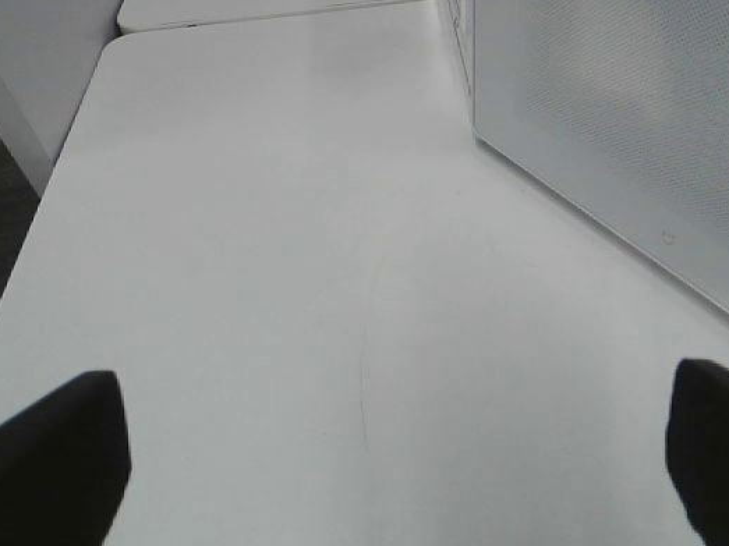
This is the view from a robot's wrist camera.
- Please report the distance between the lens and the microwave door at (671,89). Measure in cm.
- I'd say 35.2 cm.
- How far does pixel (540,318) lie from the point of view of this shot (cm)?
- It's roughly 43.1 cm from the lens.
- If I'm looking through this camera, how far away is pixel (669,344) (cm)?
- Maybe 40.8 cm.
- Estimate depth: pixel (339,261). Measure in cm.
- The depth is 48.3 cm.
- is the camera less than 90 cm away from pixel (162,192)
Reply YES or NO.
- YES
